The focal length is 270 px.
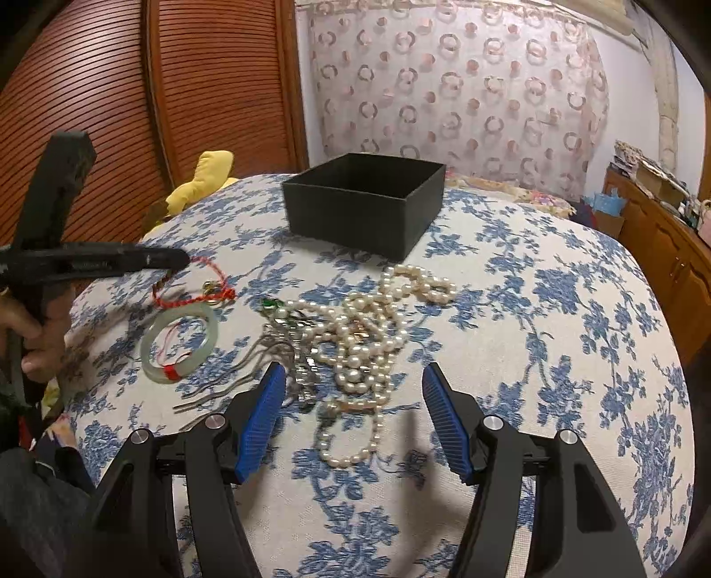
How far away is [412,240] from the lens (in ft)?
0.754

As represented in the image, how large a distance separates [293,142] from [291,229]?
1.268m

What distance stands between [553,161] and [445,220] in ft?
6.491

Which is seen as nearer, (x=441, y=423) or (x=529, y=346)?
(x=441, y=423)

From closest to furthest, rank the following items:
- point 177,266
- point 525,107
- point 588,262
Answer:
point 177,266, point 588,262, point 525,107

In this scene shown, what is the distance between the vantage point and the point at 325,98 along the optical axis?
181.6 centimetres

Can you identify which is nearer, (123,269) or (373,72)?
(123,269)

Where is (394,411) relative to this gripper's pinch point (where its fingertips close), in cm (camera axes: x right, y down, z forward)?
(2.0, 2.1, 0.3)

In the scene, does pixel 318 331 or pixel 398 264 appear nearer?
pixel 318 331

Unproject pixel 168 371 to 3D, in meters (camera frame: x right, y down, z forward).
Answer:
(-0.122, 0.047, 0.146)

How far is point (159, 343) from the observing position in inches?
6.88

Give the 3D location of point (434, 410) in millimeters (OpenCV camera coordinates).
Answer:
(32, 43, 98)

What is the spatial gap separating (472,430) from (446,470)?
2.08 inches

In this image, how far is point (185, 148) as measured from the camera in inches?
28.18

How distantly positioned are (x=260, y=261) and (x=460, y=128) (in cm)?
202.1

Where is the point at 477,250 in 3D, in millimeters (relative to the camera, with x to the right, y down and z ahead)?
(116, -47, 237)

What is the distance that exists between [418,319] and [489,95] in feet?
6.778

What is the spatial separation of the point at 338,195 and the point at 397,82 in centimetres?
205.0

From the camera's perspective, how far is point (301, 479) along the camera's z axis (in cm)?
10.8

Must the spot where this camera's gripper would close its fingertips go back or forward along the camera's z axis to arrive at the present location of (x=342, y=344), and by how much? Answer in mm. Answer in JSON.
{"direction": "forward", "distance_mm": 30}

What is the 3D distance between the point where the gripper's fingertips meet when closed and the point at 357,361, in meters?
0.018

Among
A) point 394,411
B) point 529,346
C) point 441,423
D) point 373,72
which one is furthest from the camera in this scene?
point 373,72

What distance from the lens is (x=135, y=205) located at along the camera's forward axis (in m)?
0.648

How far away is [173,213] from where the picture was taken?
0.554 meters

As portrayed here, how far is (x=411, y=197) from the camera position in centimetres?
19.5

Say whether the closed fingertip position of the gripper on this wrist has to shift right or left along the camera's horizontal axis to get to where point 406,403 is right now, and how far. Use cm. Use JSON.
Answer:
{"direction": "right", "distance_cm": 2.7}

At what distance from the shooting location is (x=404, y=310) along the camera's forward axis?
186mm
